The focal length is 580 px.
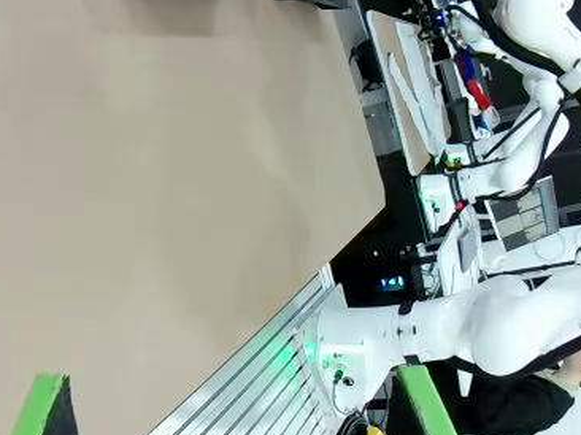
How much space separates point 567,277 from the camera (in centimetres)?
88.3

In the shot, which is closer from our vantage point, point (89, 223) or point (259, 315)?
point (89, 223)

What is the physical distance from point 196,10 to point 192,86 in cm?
10.9

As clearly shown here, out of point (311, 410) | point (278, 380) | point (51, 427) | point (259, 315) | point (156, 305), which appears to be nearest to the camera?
point (51, 427)

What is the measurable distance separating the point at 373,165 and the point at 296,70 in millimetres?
341

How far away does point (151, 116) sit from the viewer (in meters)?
0.528

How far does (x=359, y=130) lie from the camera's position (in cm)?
111.2

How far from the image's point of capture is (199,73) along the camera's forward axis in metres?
0.618

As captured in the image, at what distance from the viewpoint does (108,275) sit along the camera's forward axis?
1.433 feet

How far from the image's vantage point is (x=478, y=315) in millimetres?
925

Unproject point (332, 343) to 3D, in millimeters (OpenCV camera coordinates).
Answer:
(79, 231, 1040)

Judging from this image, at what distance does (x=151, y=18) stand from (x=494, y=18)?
54.8 centimetres

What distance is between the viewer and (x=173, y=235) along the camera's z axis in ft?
1.718

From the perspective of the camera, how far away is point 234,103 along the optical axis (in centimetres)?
67.9

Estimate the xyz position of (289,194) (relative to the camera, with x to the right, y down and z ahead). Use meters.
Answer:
(-0.001, -0.031, 0.773)

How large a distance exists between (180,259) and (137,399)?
0.142m

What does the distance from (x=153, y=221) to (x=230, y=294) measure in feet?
0.442

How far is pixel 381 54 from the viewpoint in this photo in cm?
190.1

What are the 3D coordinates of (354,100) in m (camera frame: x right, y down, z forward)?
(0.130, -0.232, 1.130)

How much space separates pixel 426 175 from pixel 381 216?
229 millimetres

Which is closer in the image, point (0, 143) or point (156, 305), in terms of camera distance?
point (0, 143)

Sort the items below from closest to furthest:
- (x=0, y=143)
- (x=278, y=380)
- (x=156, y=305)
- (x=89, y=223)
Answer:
(x=0, y=143)
(x=89, y=223)
(x=156, y=305)
(x=278, y=380)

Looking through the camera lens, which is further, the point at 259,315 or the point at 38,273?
the point at 259,315
